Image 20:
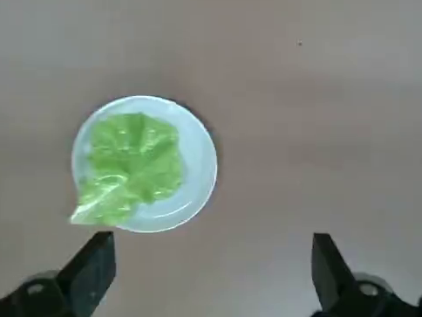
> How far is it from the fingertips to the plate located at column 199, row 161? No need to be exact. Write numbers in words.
Three hundred two millimetres
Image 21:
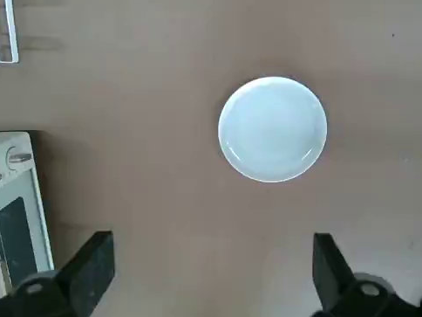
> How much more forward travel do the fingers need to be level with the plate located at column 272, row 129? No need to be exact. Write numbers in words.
Four hundred forty-three millimetres
